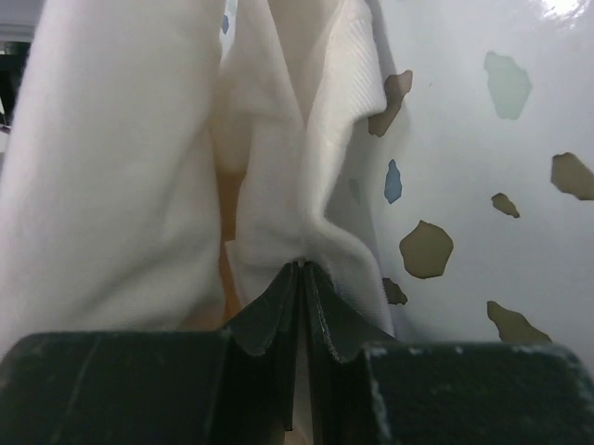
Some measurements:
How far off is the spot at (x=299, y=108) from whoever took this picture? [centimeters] 12.5 cm
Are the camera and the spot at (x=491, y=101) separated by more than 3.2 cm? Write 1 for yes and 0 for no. 1
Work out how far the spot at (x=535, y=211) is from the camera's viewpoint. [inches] 2.7 in
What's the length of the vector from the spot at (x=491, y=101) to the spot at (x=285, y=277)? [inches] 3.1 in
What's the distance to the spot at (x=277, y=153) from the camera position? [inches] 5.1 in
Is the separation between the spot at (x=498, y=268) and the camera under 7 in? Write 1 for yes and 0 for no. 1
